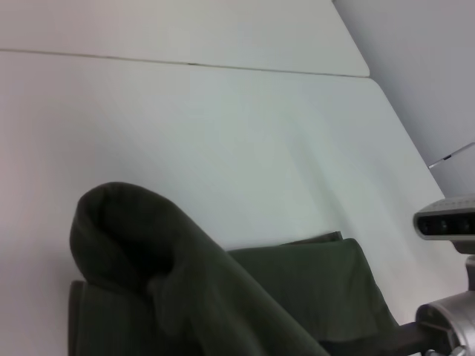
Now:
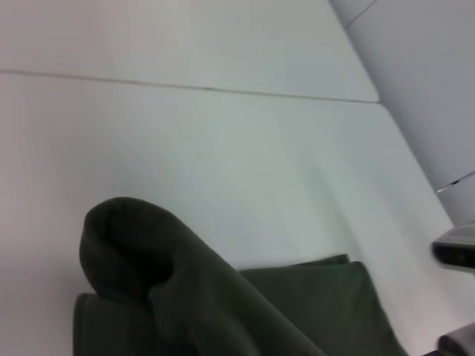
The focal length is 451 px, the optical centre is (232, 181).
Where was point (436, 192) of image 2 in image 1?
[429, 167]
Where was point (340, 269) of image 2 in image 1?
[333, 247]
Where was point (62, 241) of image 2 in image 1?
[49, 226]
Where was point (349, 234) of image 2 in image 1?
[341, 211]
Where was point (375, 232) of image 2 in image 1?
[366, 208]
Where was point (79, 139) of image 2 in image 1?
[62, 119]
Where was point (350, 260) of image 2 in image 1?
[343, 237]
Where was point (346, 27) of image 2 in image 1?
[336, 0]
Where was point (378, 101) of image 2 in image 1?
[369, 76]
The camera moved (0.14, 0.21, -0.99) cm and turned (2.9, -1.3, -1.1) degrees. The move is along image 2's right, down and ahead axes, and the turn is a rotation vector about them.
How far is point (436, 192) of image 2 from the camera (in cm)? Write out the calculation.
In image 1: (429, 167)
Lens distortion: small
Without the rotation = (429, 167) rotated by (-2.9, 1.3, 1.1) degrees = (441, 194)
Disparity in x = 441 - 436 = 5 px, too small to triangulate
Depth by eye ≈ 85.2 cm
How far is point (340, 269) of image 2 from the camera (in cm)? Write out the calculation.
In image 1: (333, 247)
Lens distortion: small
Without the rotation = (333, 247) rotated by (-2.9, 1.3, 1.1) degrees = (343, 273)
Disparity in y = 273 - 269 = 4 px, too small to triangulate
Depth by eye ≈ 51.6 cm
